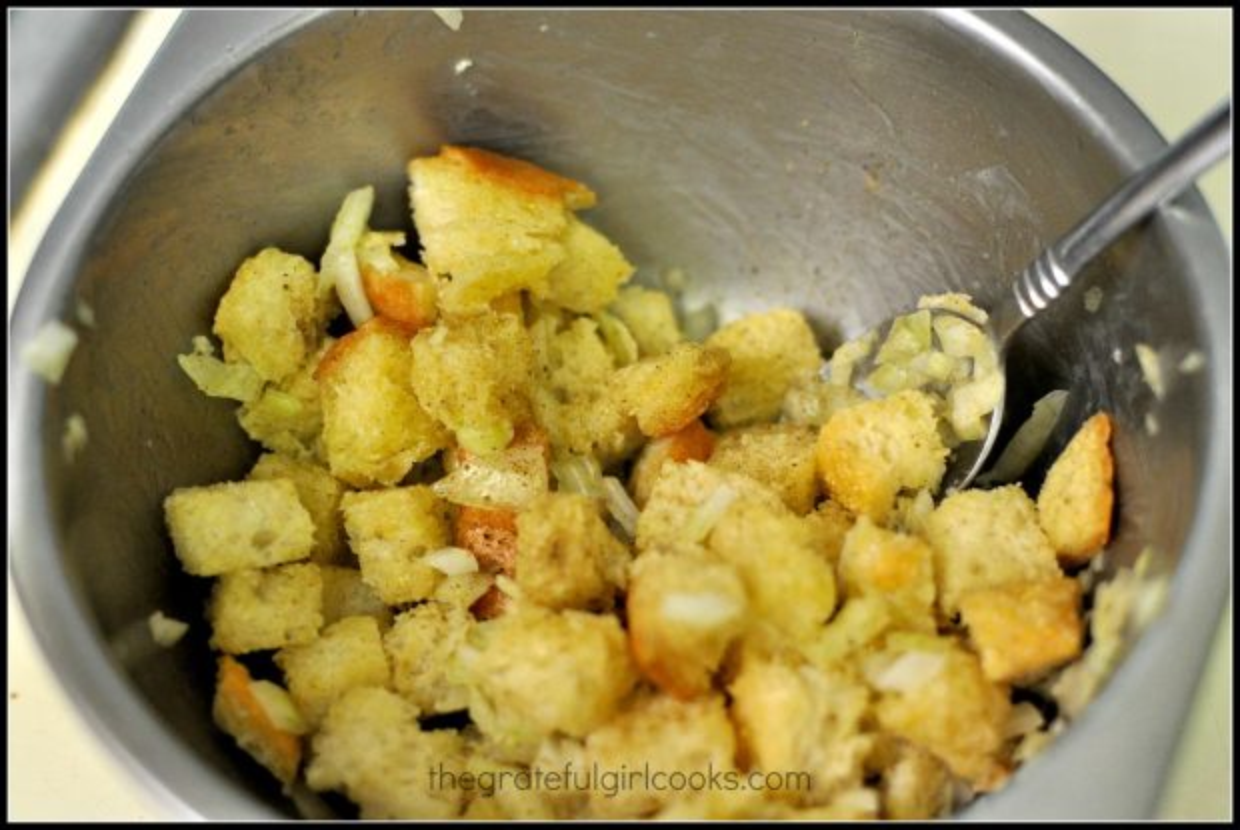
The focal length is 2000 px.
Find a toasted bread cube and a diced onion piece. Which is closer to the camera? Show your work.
Toasted bread cube: at (545, 675), depth ≈ 26.5 cm
Diced onion piece: at (349, 257), depth ≈ 31.5 cm
Comparison: 26.5 < 31.5
Closer: toasted bread cube
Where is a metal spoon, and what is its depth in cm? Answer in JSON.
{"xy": [1079, 257], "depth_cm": 27.8}
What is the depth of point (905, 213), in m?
0.324
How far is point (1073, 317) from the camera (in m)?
0.296
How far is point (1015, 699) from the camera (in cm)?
27.5
